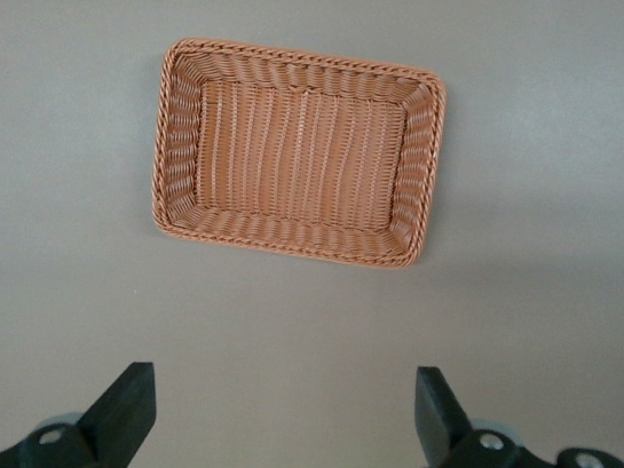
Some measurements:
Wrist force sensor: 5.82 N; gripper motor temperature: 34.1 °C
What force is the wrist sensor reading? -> The wrist force sensor reads 5.82 N.
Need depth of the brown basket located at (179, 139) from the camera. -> 57.0 centimeters
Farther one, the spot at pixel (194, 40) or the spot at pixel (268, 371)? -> the spot at pixel (268, 371)
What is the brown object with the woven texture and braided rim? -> A rectangular woven basket
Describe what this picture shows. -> An empty brown woven basket sits on a plain grey surface, with two black gripper fingers visible at the bottom of the view.
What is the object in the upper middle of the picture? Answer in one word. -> Basket
